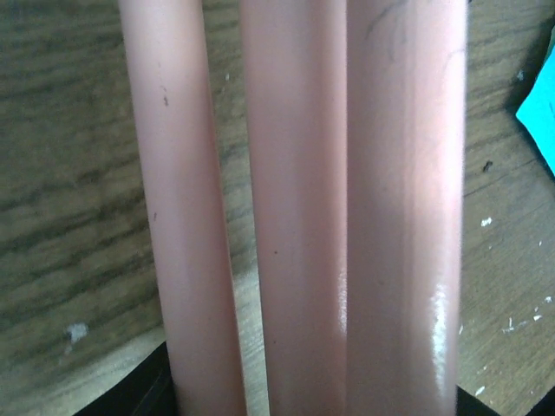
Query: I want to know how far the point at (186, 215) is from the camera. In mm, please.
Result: ~59 millimeters
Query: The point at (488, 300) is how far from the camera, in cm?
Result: ~19.2 centimeters
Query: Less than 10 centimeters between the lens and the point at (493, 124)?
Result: Nope
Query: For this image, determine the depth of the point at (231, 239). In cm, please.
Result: ~11.5 centimeters
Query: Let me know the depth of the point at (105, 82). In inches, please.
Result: ~3.6 inches
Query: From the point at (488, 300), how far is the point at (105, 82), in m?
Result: ~0.213 meters
